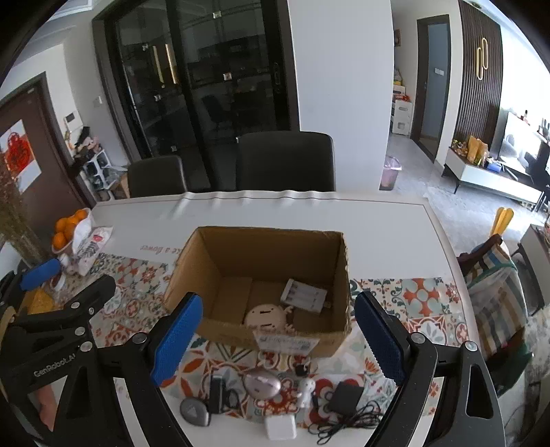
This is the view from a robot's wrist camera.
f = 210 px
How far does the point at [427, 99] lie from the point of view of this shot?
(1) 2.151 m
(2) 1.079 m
1

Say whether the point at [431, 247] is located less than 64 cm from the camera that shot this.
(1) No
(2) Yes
2

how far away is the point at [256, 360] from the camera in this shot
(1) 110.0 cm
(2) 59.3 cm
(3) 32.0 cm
3

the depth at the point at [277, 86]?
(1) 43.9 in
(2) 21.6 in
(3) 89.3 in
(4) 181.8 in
1

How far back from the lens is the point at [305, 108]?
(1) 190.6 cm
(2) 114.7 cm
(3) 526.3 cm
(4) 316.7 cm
2

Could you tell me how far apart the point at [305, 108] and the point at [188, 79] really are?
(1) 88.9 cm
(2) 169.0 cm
1

